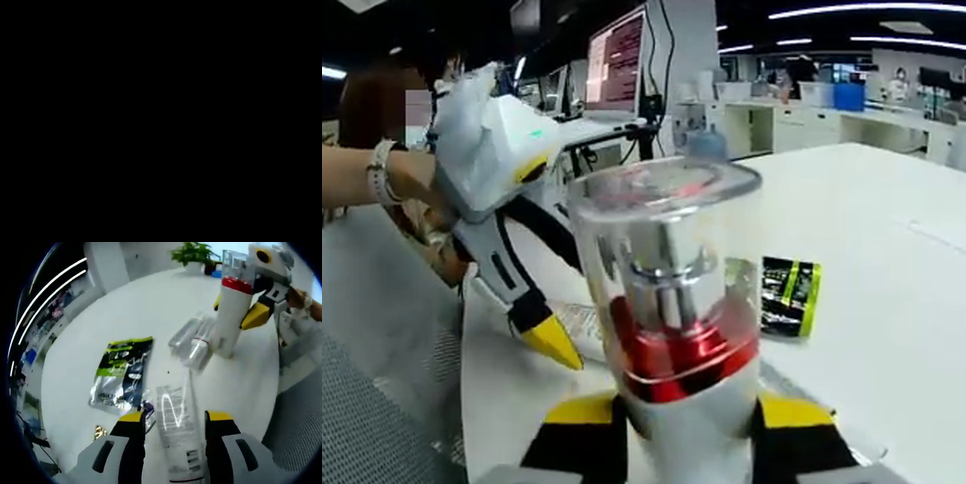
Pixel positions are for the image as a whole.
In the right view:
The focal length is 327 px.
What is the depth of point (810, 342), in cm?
23.8
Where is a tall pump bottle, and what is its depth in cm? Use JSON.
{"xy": [673, 346], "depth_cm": 6.9}
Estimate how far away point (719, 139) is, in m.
3.46
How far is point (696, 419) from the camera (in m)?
0.08
